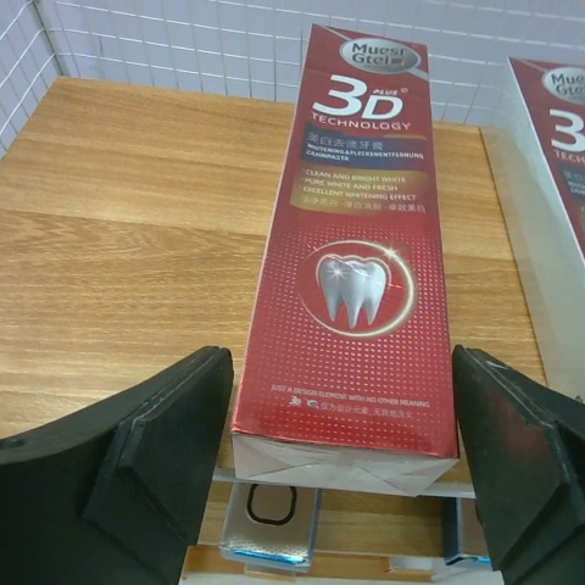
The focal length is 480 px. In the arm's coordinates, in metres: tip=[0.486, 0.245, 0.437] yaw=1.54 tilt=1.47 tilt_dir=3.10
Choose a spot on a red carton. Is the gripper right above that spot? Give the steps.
Red carton: pixel (346, 396)
Where the gripper would land: (332, 351)
Offset right in the picture ≈ 0.002 m
Offset up in the picture ≈ -0.023 m
Picture right, in the arm's axes = (cos(yaw), sin(yaw)) = (cos(1.54), sin(1.54)) = (0.031, 1.000)
Picture up, in the arm's axes = (-sin(yaw), cos(yaw)) = (-1.000, 0.031)
Move = offset right × picture right + offset up × picture up = 0.002 × (0.031, 1.000) + (-0.023) × (-1.000, 0.031) = (0.023, 0.001) m
Goal = tip + move = (0.486, 0.245) + (0.023, 0.001) = (0.509, 0.246) m
Length of the move = √(0.023² + 0.001²) = 0.023 m
Lined up (within 0.02 m)? 0.023 ≥ 0.02, so no
